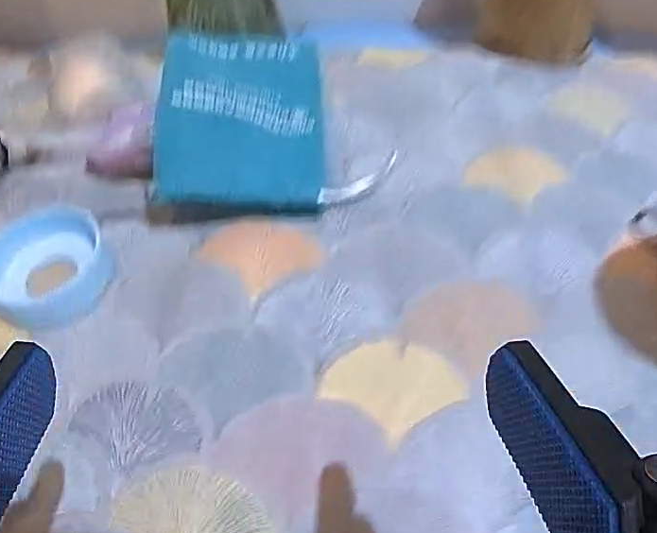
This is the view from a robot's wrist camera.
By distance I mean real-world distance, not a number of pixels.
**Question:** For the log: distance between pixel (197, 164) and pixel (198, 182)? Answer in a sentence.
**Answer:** My estimate is 10 millimetres.

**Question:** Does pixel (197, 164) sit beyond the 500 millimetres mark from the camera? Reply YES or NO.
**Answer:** NO

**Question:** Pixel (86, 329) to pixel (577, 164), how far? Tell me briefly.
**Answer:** About 266 millimetres, straight-line.

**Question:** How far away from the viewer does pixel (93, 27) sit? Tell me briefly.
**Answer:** Depth: 490 millimetres.

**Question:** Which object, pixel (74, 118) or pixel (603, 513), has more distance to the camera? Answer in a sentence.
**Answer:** It would be pixel (74, 118).

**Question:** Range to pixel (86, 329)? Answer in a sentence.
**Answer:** That's 248 millimetres.

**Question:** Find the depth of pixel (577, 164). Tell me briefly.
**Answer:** Approximately 300 millimetres.

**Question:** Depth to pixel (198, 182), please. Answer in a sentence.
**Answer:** It's roughly 274 millimetres from the lens.

